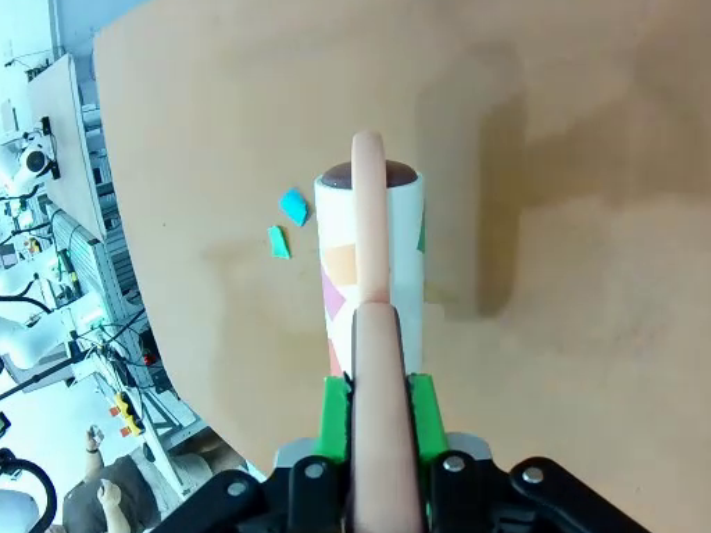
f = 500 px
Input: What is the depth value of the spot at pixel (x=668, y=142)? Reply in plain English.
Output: The camera's distance to the spot at pixel (x=668, y=142) comes out to 16.0 centimetres.
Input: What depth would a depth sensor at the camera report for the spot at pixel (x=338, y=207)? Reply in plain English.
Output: The spot at pixel (x=338, y=207) has a depth from the camera of 17.6 centimetres.
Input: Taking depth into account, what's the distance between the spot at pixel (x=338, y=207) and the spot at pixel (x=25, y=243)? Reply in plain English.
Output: Straight-line distance, the spot at pixel (x=338, y=207) to the spot at pixel (x=25, y=243): 390.1 centimetres.
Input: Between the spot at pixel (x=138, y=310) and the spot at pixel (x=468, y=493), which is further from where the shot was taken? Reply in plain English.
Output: For the spot at pixel (x=468, y=493) versus the spot at pixel (x=138, y=310), the deeper object is the spot at pixel (x=138, y=310).
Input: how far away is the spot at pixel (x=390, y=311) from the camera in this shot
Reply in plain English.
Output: From where the picture was taken, the spot at pixel (x=390, y=311) is about 17.0 centimetres away.
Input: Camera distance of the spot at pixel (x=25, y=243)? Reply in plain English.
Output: The range from the camera to the spot at pixel (x=25, y=243) is 319.8 centimetres.
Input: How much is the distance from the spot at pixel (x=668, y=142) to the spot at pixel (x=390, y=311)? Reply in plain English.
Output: The actual distance between the spot at pixel (x=668, y=142) and the spot at pixel (x=390, y=311) is close to 12.3 centimetres.
